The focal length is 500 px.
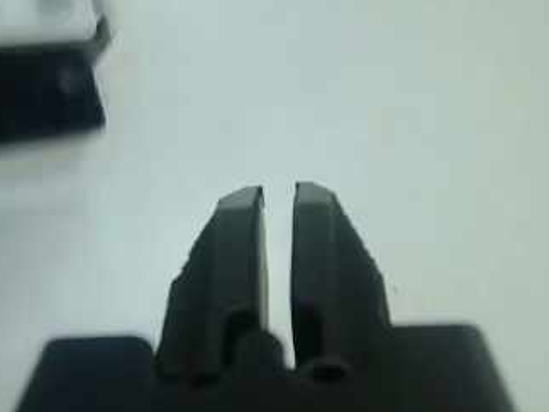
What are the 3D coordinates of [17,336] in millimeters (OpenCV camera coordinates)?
(-83, 42, 162)

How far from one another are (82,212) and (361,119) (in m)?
0.147

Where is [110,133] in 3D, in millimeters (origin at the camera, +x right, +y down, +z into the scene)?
(-60, -27, 185)

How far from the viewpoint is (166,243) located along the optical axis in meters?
0.194

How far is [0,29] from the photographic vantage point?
14.9cm

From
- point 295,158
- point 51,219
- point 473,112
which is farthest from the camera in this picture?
point 473,112

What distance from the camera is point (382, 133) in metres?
0.267

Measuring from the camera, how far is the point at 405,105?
0.919 ft

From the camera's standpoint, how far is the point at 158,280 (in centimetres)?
19.1

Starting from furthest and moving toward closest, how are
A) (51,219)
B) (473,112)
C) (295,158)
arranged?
(473,112) > (295,158) > (51,219)

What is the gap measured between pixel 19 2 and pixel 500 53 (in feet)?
0.967

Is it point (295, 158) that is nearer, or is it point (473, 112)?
point (295, 158)

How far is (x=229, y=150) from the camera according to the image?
21.3cm

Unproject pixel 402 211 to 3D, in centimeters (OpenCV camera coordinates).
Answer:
(6.9, 0.3, 27.2)

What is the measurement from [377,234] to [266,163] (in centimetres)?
7.5

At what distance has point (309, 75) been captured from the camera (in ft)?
0.790

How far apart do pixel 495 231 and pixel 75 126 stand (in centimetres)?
26.3

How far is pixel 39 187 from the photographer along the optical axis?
17.0 centimetres

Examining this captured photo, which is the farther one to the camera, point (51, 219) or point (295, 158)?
point (295, 158)

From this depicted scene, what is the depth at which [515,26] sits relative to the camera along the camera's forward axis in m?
0.352

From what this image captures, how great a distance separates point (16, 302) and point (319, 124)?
150 mm

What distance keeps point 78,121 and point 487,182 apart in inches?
9.96
